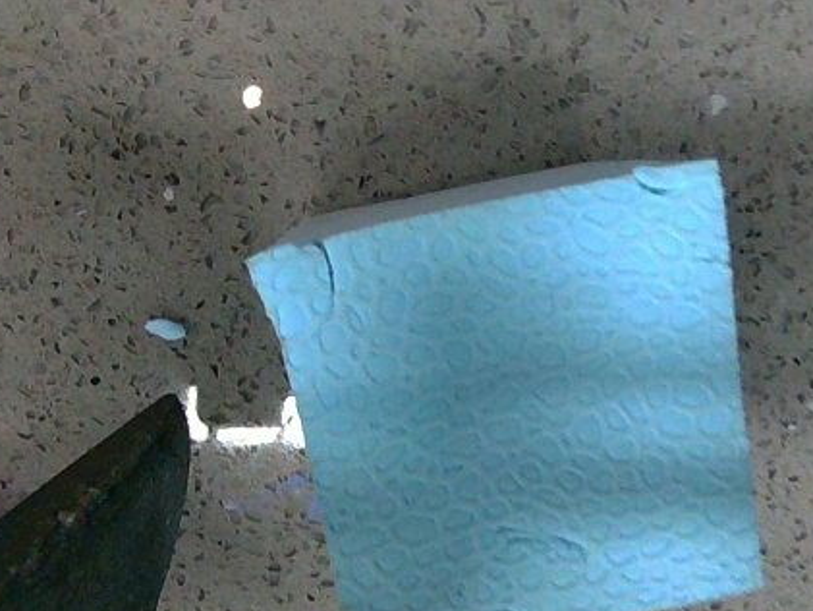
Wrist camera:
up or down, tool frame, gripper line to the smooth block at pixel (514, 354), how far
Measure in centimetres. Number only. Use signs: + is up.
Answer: +1
